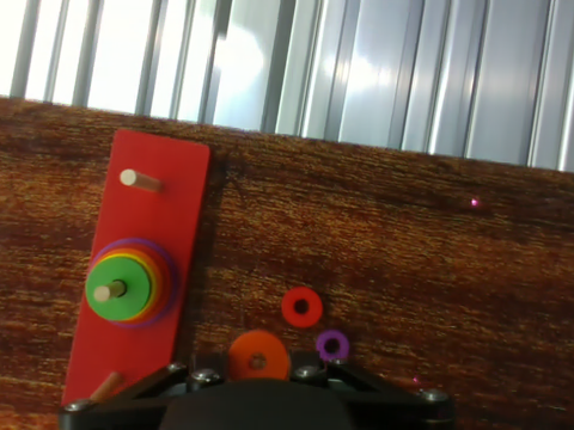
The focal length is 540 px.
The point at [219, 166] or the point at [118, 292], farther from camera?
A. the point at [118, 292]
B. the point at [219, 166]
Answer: B
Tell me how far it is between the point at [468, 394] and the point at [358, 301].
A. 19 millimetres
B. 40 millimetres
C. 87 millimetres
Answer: C
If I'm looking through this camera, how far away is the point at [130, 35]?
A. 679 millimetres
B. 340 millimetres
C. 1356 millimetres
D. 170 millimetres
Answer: B
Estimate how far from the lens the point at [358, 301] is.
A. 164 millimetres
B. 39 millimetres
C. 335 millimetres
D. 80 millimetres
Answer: C
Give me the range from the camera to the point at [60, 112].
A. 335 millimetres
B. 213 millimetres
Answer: A
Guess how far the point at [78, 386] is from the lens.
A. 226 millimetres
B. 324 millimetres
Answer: B
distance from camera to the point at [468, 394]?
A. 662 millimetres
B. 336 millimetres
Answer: B
